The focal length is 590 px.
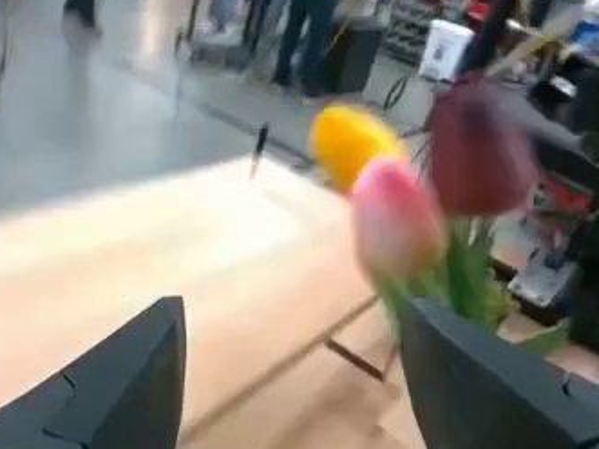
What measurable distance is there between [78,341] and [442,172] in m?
0.200

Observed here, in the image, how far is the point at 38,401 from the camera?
0.064 m

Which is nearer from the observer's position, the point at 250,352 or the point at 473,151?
the point at 473,151

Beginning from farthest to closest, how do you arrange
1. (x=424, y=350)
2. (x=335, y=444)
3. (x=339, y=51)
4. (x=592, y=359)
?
1. (x=339, y=51)
2. (x=592, y=359)
3. (x=335, y=444)
4. (x=424, y=350)

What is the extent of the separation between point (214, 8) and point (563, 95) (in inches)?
158.60

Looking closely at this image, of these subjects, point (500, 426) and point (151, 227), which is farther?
point (151, 227)

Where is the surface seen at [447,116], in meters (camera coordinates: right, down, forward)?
(0.048, -0.035, 0.197)

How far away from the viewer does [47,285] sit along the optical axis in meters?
0.319

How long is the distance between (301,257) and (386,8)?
4052mm

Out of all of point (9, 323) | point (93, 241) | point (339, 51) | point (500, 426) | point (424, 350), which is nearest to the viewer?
point (500, 426)

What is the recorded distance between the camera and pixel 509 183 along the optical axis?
0.643 ft

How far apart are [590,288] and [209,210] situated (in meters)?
0.489

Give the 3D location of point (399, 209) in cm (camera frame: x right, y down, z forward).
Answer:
(3.5, -0.6, 21.6)

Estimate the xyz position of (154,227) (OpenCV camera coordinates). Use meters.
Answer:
(-0.105, 0.002, 0.417)

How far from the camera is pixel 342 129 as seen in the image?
24.6 cm

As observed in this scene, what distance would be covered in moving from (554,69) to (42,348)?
1.712ft

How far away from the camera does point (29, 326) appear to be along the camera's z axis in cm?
28.6

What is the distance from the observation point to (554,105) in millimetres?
579

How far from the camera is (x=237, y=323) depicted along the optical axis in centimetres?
35.3

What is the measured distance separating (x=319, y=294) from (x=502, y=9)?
0.763 metres

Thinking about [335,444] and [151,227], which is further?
[335,444]

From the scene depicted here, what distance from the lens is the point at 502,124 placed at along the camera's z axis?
19.4 centimetres

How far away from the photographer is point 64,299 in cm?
31.4
